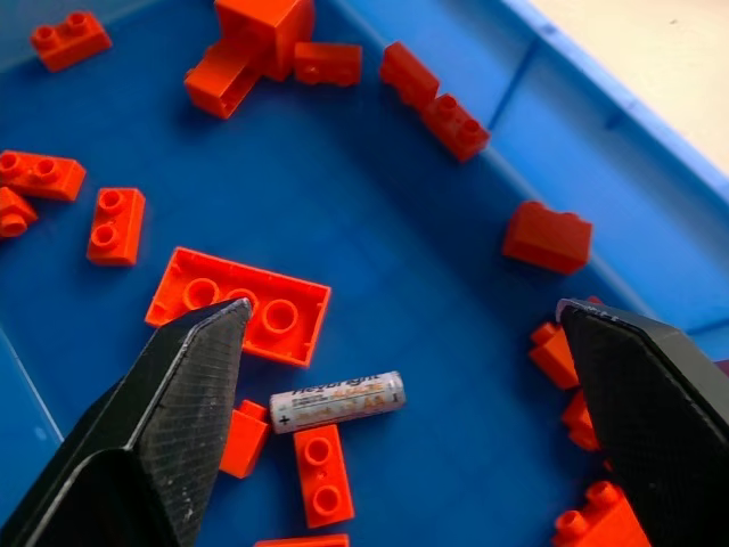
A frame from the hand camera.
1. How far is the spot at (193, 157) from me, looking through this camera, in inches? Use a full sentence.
From the viewpoint of this photo, the spot at (193, 157) is 7.7 in away.
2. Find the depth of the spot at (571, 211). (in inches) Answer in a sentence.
The camera's distance to the spot at (571, 211) comes out to 7.3 in.
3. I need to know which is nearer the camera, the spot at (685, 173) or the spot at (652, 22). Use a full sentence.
Between the spot at (685, 173) and the spot at (652, 22), the one more in the foreground is the spot at (685, 173).
